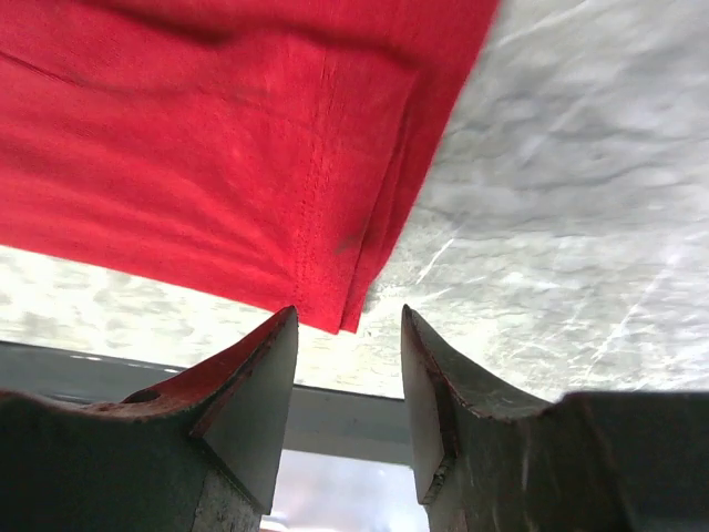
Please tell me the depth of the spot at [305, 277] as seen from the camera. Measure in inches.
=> It's 7.5 in away.
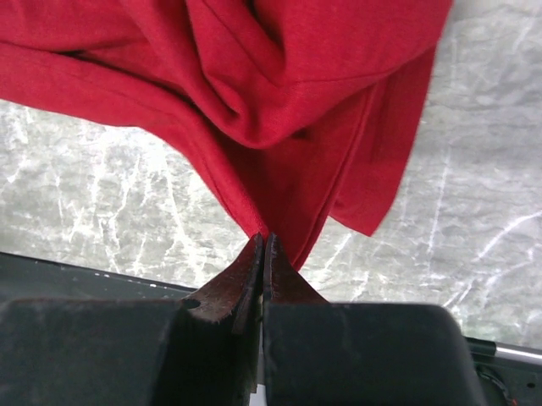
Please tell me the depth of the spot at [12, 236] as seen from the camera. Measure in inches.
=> It's 13.5 in away.
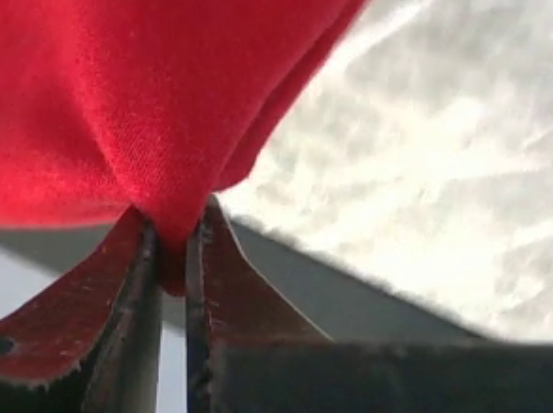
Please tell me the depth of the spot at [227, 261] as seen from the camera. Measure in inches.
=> It's 4.2 in away.
